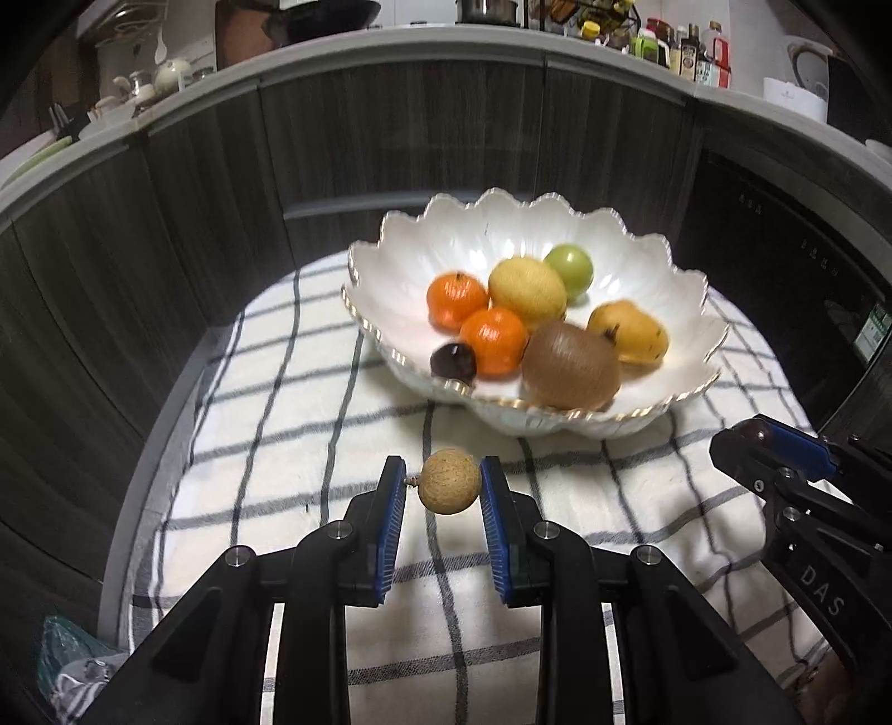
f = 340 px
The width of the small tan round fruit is 0.024 m.
